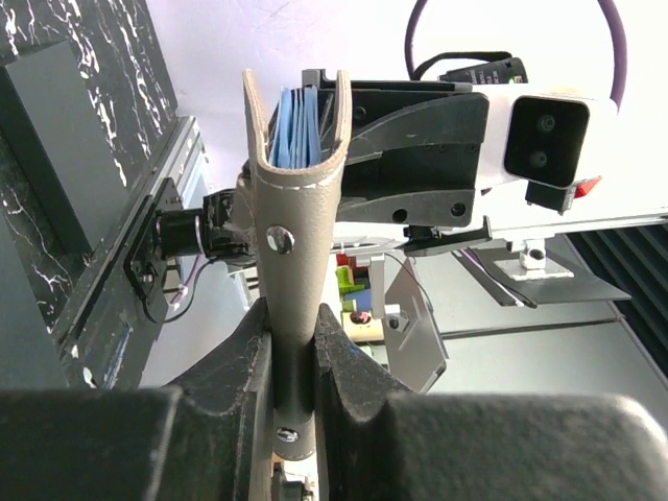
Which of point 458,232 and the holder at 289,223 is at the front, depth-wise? The holder at 289,223
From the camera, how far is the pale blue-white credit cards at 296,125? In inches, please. ~4.0 inches
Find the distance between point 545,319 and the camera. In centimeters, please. ~348.0 centimeters
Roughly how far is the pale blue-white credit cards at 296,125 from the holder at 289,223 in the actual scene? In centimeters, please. ~2.5 centimeters
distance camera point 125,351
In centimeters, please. ~47.3 centimeters
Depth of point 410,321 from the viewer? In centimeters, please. ~106.6 centimeters
